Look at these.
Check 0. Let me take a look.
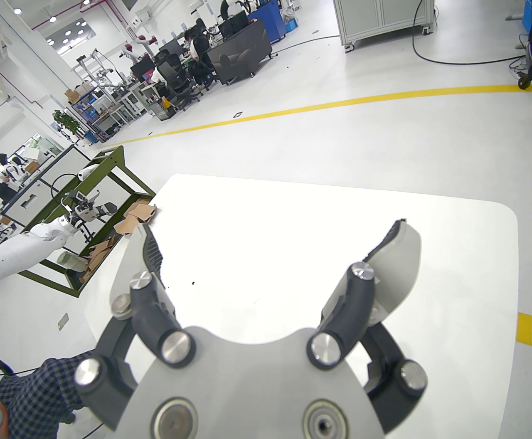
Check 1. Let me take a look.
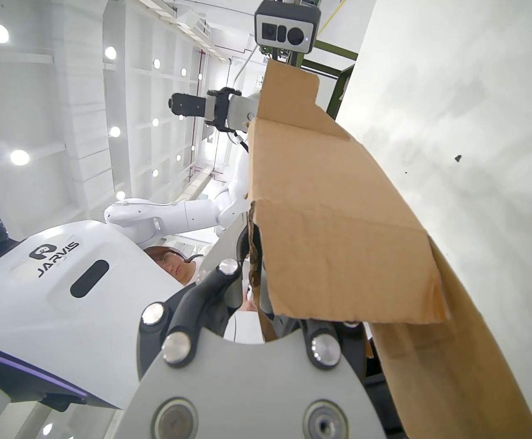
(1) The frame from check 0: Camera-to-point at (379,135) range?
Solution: 1.33 metres
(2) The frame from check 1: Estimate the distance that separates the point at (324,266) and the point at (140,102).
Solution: 5.58 metres
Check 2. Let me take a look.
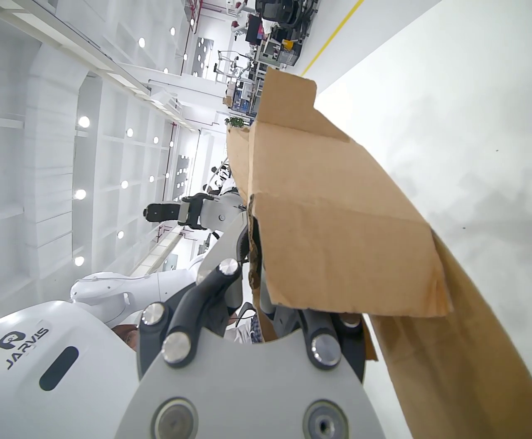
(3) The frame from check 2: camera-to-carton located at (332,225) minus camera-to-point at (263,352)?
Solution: 0.02 metres
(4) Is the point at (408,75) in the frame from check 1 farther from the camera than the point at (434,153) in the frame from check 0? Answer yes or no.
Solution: No
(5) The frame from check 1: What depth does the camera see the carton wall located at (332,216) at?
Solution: 0.08 metres
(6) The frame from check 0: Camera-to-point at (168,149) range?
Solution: 2.93 metres
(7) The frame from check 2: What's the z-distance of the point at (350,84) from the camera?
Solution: 0.47 metres
